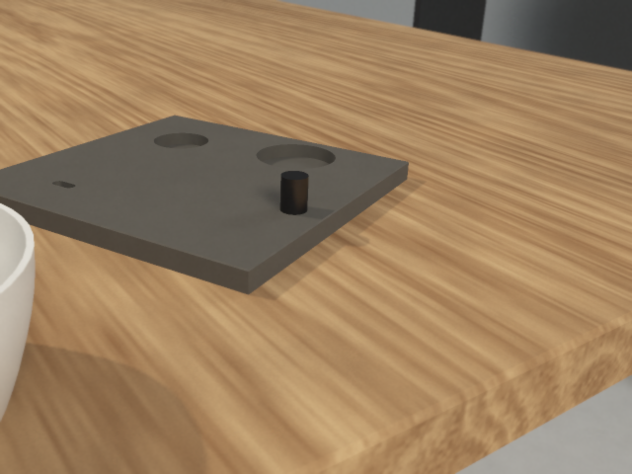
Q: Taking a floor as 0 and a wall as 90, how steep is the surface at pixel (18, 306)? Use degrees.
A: 82
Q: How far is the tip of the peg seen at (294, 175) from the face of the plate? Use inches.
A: 0.6
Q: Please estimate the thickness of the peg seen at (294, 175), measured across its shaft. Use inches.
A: 0.4
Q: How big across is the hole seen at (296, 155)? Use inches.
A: 1.6
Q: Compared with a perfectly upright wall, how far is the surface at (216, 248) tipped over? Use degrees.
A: 90
